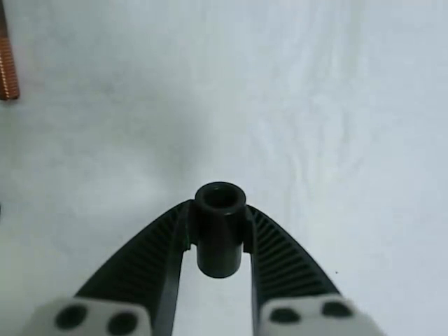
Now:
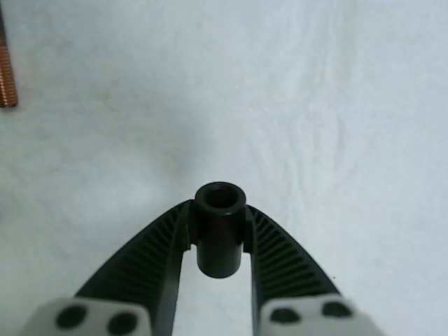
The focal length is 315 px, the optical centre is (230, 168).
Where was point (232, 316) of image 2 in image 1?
[233, 310]
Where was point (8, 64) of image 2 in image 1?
[9, 57]
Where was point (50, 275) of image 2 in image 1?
[51, 269]
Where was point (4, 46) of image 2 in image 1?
[6, 38]
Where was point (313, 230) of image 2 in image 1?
[315, 225]
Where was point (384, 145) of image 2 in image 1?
[387, 140]
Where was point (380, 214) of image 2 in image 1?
[382, 209]
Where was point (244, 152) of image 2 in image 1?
[247, 146]
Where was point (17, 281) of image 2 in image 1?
[18, 275]
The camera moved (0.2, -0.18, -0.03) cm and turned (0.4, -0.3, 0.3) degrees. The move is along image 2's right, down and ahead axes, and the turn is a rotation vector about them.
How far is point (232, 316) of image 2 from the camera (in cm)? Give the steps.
Match in image 1: (233, 310)
Lens distortion: small
Without the rotation = (233, 310) rotated by (-0.4, 0.3, -0.3) degrees = (235, 313)
Shift in x = 235 - 232 = 3 px, too small to triangulate
Depth by eye ≈ 19.0 cm
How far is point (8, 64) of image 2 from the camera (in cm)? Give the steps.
Match in image 1: (9, 57)
Lens distortion: small
Without the rotation = (9, 57) rotated by (-0.4, 0.3, -0.3) degrees = (11, 61)
Shift in x = 11 - 8 = 3 px, too small to triangulate
Depth by eye ≈ 14.6 cm
